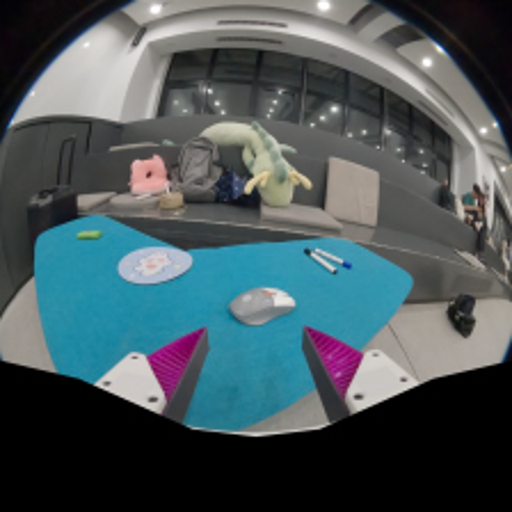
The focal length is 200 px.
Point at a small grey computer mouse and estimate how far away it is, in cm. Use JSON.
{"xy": [259, 307], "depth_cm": 32.5}
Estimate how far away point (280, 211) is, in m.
1.090
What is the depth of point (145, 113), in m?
1.918
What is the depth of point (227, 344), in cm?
27.9
